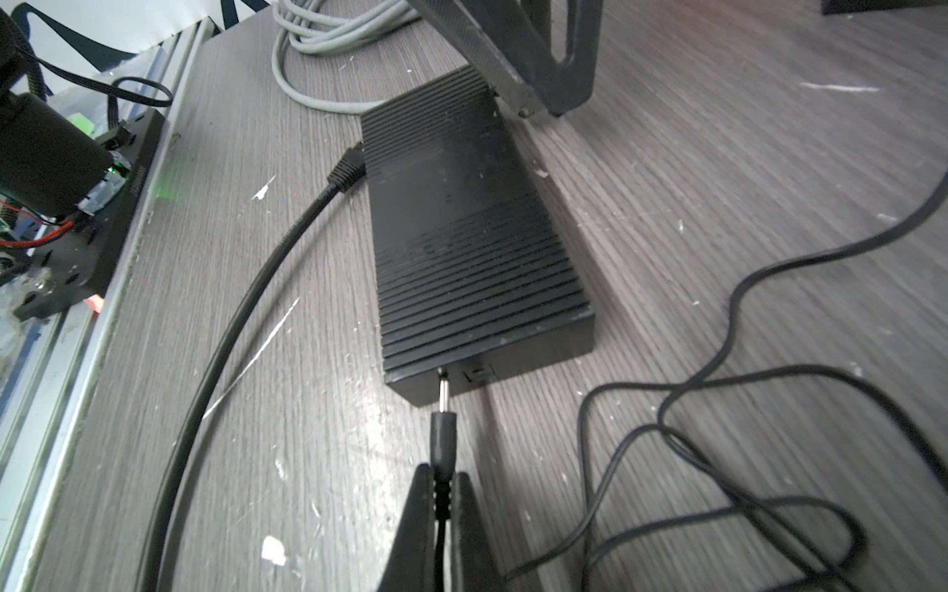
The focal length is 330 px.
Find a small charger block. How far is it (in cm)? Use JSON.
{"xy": [485, 311], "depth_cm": 10.4}
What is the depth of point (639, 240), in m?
0.128
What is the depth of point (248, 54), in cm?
33.8
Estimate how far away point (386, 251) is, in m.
0.128
